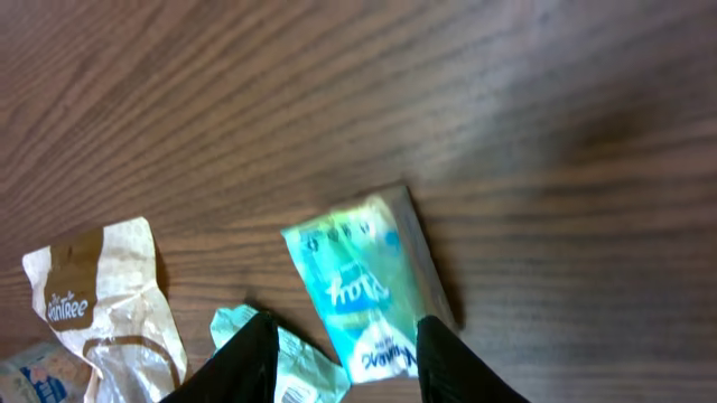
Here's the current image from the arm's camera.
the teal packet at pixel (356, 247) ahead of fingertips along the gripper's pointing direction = 0.047 meters
